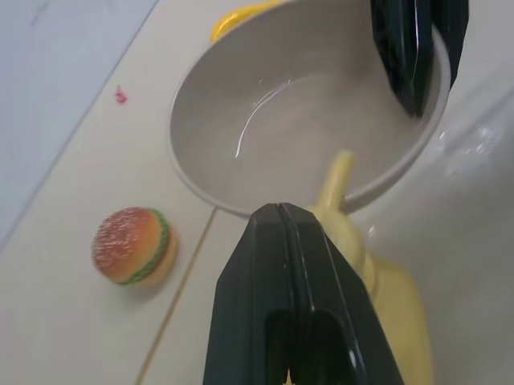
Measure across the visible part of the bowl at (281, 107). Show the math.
Physical span ≈ 13.2 cm
Endpoints: (171, 112), (446, 100)
Apparent span = √((446 − 171)² + (112 − 100)²) = 275 px
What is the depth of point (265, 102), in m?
0.206
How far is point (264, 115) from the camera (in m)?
0.202
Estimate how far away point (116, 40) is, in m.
0.606
